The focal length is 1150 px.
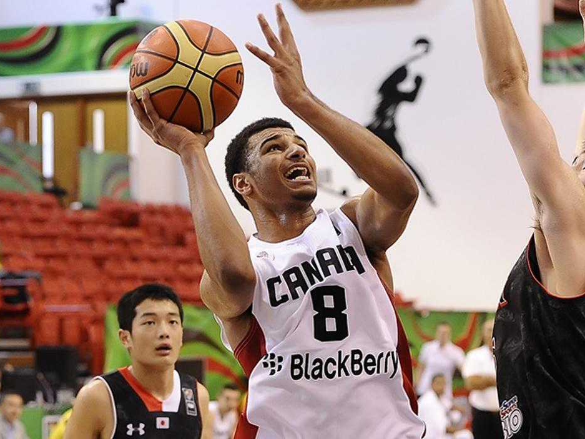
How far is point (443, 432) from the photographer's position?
35.8ft

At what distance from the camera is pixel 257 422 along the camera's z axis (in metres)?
3.47

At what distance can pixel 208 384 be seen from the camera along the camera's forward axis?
11004 mm

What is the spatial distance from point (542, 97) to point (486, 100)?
88 centimetres

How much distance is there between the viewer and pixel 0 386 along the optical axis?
10.3 meters

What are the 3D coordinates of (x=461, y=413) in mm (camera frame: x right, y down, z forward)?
(1776, 2046, 12059)

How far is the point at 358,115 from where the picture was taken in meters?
17.7

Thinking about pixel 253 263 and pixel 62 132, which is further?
pixel 62 132

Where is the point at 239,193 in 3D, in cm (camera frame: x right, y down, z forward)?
(-17, -8, 377)

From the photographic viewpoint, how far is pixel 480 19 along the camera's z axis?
9.71ft

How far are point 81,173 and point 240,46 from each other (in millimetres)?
3233

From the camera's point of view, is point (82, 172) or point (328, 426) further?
point (82, 172)

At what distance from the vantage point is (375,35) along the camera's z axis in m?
17.8

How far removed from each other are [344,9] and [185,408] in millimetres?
13837

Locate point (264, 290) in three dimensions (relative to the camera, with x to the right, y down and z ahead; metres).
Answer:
(-0.08, 0.21, 3.48)

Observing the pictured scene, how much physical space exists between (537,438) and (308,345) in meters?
0.72

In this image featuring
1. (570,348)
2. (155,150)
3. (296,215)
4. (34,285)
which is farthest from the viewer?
(155,150)

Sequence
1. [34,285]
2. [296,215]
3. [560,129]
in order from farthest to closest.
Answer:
[560,129]
[34,285]
[296,215]

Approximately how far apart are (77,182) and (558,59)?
28.0 feet

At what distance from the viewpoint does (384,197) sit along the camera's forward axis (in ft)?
11.1

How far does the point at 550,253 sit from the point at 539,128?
332 millimetres

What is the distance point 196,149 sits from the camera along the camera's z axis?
341cm

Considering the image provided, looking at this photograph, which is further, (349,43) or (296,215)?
(349,43)
